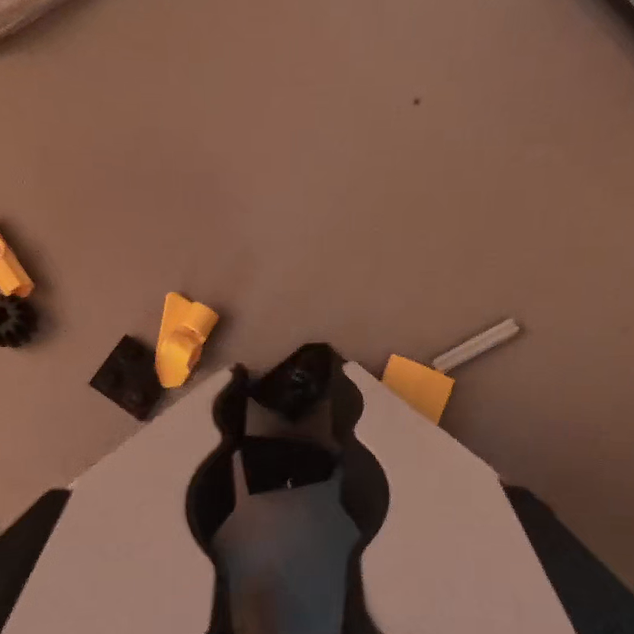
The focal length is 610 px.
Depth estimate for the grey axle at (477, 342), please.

156mm

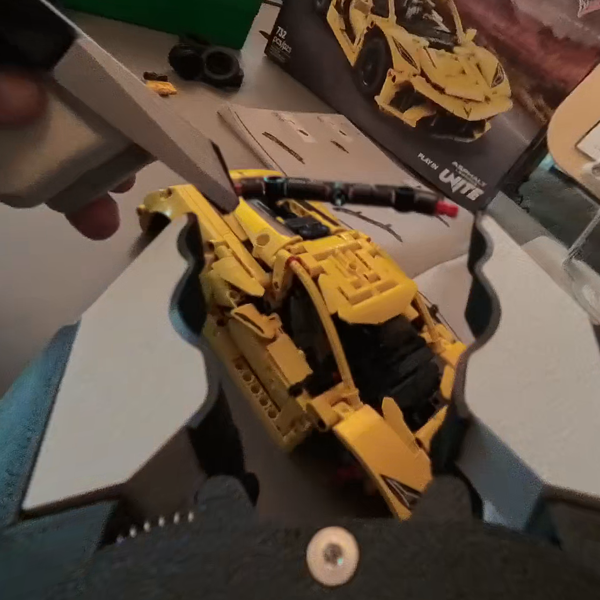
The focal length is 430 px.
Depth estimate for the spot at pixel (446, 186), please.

515mm

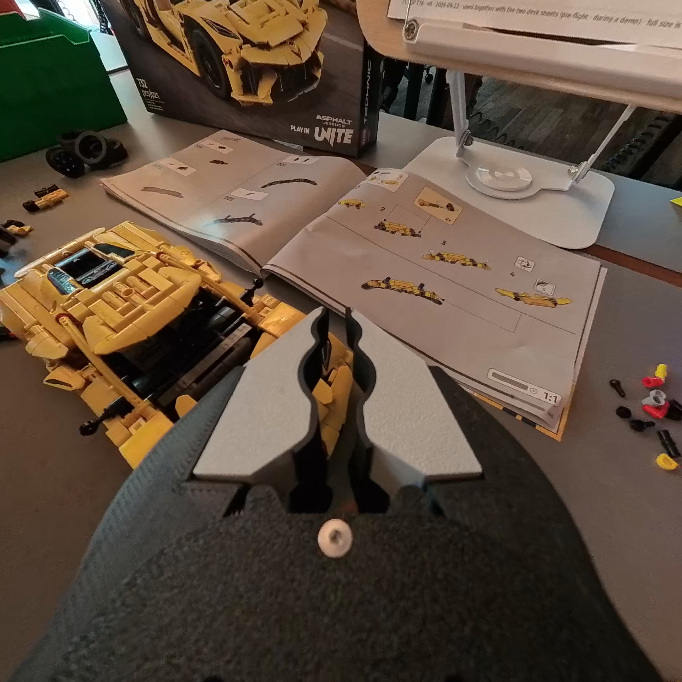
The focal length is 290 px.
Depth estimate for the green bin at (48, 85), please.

380mm

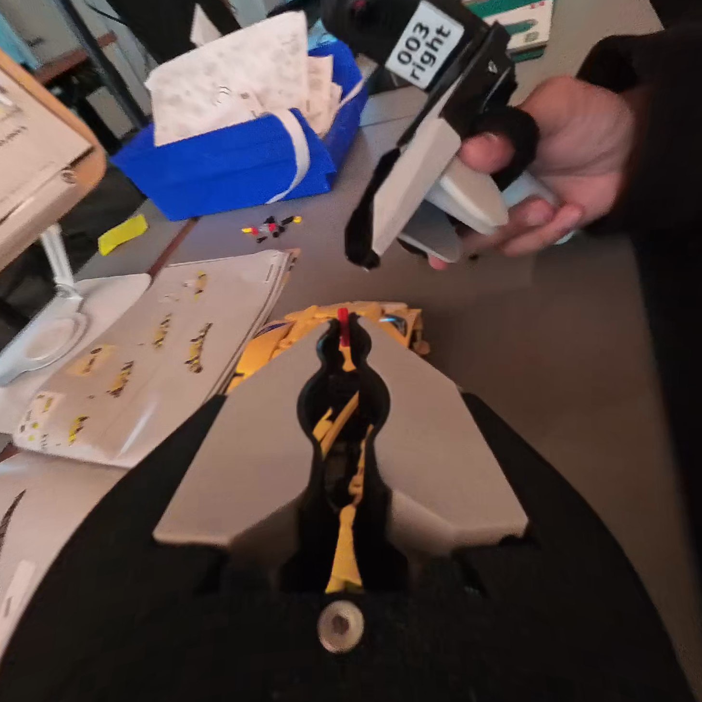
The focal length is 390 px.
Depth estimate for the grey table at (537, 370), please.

245mm

